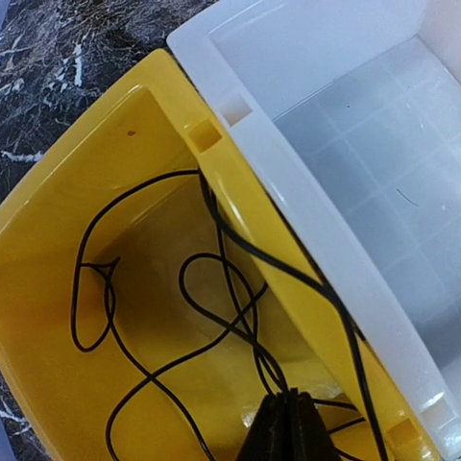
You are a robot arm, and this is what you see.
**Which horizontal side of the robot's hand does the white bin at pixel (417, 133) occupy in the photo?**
Right

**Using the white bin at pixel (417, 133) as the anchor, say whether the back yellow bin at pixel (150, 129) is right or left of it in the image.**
Left

